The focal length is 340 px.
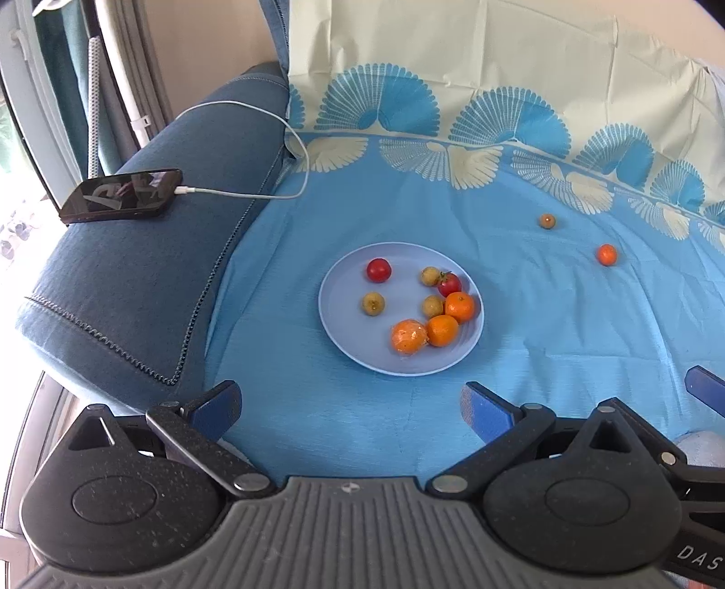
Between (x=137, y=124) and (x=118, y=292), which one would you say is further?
(x=137, y=124)

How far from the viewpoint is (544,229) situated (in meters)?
0.50

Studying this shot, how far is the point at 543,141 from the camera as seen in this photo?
1.846ft

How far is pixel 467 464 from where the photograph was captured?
6.7 cm

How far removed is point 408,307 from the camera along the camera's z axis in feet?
1.34

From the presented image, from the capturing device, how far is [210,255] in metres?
0.39

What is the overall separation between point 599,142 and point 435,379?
634 millimetres

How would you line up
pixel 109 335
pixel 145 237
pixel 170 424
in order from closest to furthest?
pixel 170 424 < pixel 109 335 < pixel 145 237

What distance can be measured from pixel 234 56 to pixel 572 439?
103.1cm

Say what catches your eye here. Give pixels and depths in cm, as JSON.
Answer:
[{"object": "phone", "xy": [123, 196], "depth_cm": 29.8}, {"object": "blue sheet", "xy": [567, 326], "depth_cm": 38.5}]

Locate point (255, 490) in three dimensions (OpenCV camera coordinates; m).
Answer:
(-0.020, 0.037, 0.059)

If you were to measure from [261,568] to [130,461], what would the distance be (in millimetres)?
42

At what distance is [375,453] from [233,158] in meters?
0.42

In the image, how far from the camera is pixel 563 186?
0.57m

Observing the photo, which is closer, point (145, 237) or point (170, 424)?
point (170, 424)

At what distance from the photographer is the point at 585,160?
55.8 cm

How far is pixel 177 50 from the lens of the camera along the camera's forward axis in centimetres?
67.0

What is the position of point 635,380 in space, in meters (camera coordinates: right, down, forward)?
(0.381, 0.103, 0.328)
